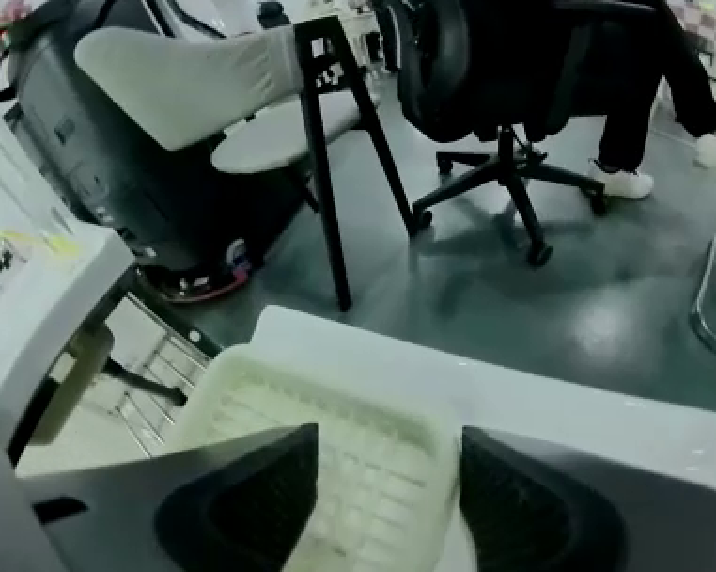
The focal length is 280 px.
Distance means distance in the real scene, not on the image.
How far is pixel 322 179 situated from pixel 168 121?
12.58 inches

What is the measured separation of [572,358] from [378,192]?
0.910 meters

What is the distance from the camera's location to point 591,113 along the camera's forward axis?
46.1 cm

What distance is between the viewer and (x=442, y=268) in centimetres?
80.2

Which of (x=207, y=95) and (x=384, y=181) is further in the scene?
(x=384, y=181)

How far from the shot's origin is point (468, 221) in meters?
0.888

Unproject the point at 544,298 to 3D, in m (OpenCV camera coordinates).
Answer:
(0.484, 0.031, 0.646)

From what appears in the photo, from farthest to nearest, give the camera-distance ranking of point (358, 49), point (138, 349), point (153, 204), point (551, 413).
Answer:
1. point (358, 49)
2. point (138, 349)
3. point (153, 204)
4. point (551, 413)

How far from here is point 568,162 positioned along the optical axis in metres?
0.960

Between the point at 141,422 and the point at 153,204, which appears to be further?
the point at 141,422

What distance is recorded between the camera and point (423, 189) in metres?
1.079

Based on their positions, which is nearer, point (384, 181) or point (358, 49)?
point (384, 181)

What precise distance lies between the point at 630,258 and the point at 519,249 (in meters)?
0.352

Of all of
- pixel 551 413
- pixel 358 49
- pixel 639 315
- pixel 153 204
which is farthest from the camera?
pixel 358 49

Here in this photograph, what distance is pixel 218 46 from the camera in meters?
0.337

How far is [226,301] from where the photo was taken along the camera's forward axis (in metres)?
0.971

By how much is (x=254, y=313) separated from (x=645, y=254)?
1.252 m

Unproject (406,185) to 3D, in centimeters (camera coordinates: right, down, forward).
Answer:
(19.7, -41.8, 112.1)

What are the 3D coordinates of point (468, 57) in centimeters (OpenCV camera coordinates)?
(19.6, -43.1, 42.0)

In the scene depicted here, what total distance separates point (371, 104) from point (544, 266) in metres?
0.621

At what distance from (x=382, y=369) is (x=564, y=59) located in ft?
2.051

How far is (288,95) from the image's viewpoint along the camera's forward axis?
430 mm

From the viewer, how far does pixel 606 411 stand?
0.265 ft
